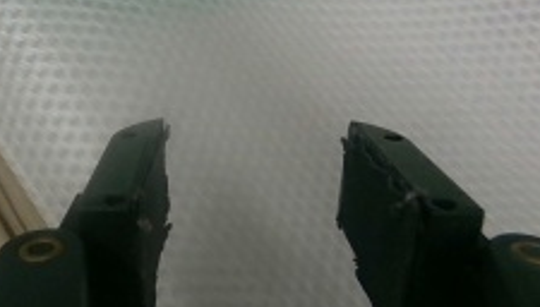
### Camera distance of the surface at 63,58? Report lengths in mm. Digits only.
137

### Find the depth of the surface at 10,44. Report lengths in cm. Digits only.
13.5

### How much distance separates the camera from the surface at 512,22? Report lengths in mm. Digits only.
167

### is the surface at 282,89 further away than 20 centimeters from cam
nope

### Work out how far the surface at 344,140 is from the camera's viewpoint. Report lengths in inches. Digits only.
5.9

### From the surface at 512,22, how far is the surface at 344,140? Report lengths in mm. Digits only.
66

